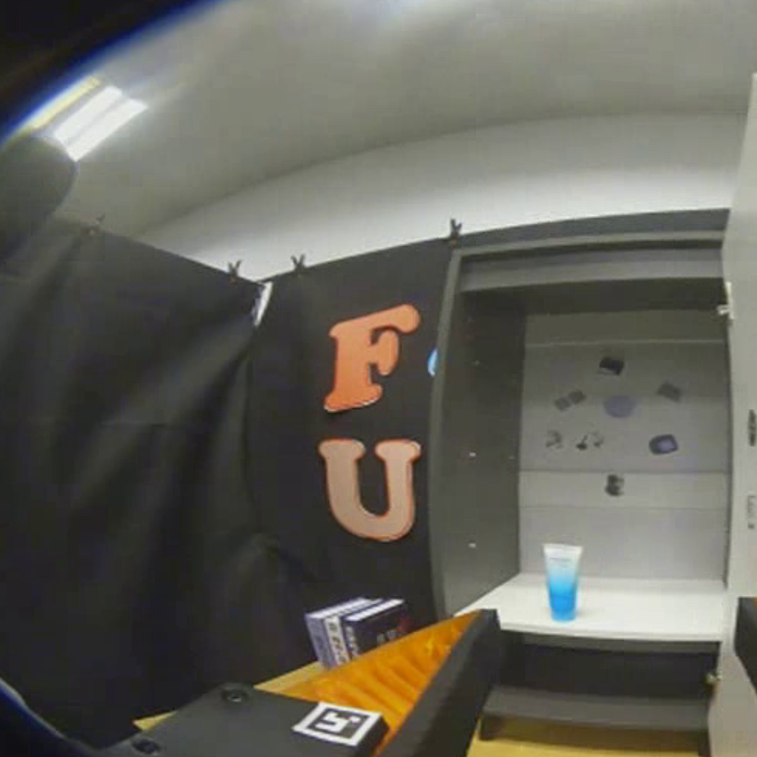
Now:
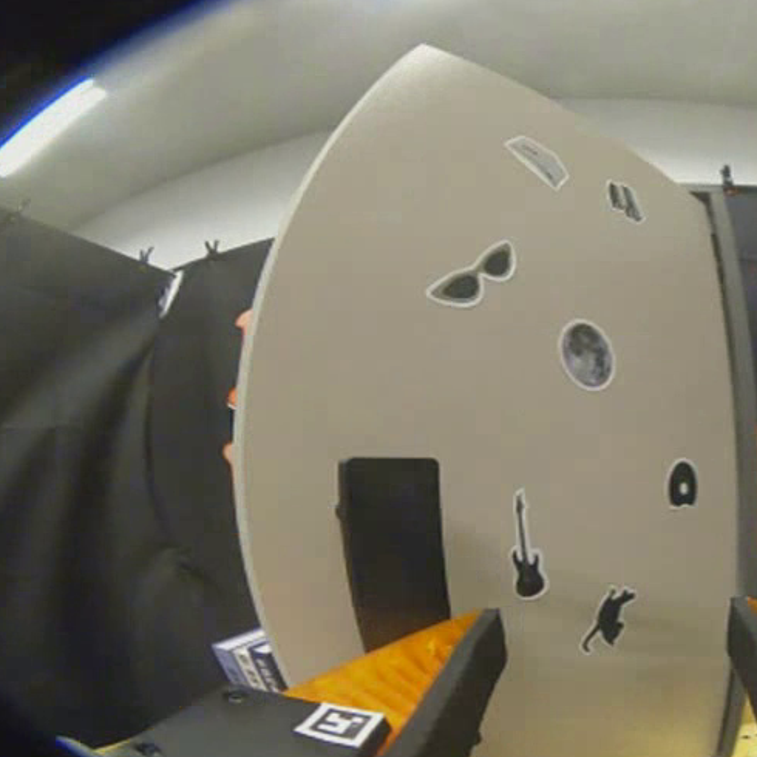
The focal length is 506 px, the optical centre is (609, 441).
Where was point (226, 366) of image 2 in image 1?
[321, 373]
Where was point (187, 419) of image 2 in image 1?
[282, 419]
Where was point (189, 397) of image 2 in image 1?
[284, 400]
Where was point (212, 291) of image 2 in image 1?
[302, 302]
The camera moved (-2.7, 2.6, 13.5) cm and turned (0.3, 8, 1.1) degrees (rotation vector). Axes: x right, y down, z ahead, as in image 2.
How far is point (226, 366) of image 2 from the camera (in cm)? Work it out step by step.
In image 1: (321, 373)
Lens distortion: too large to triangulate
Estimated depth ≈ 106.9 cm
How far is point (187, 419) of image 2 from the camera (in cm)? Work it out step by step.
In image 1: (282, 419)
Lens distortion: too large to triangulate
Estimated depth ≈ 104.1 cm
